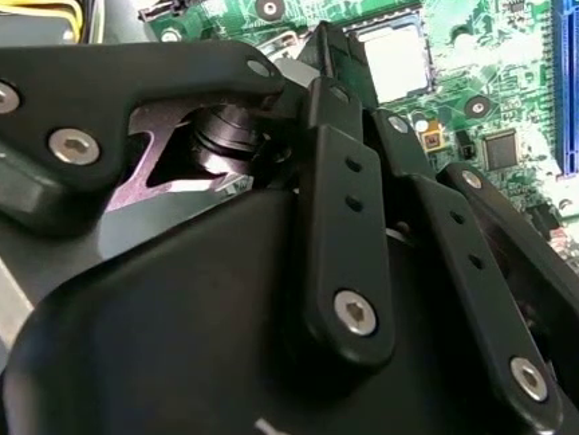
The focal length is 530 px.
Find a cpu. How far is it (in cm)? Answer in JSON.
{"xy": [401, 62], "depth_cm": 22.5}
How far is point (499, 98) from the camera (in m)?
0.244
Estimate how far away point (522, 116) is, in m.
0.250
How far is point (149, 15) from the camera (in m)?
0.205
